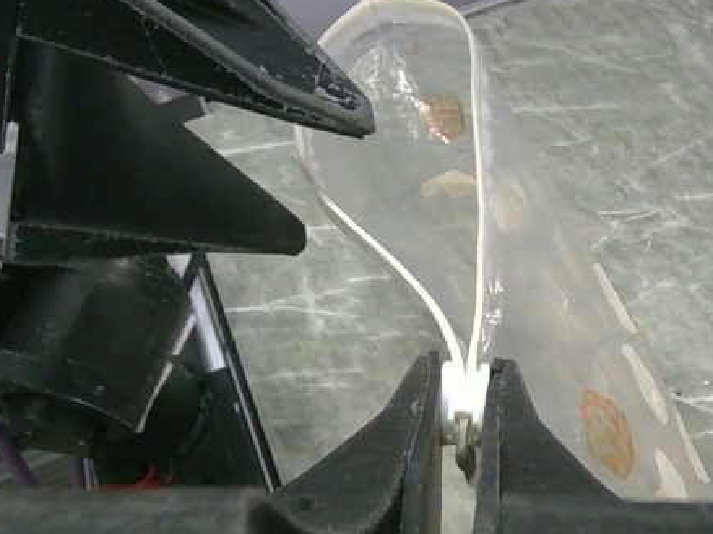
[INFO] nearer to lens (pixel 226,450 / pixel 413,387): Pixel 413,387
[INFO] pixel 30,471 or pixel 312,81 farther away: Pixel 30,471
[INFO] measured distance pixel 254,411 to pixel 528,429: 34.1 cm
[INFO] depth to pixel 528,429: 9.9 cm
